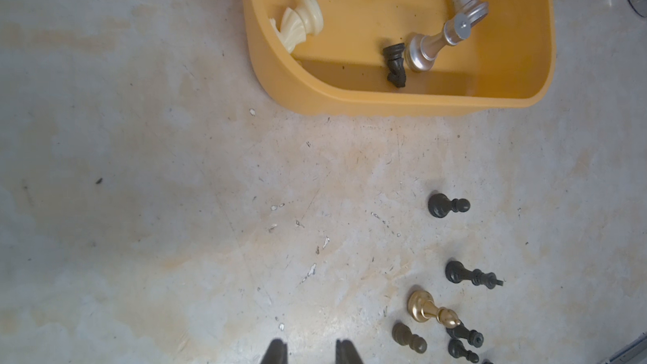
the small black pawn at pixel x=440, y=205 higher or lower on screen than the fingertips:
Higher.
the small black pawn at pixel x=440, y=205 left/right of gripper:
Right.
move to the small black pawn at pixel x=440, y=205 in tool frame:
Right: 12.2 cm, then down: 2.9 cm, then forward: 14.5 cm.
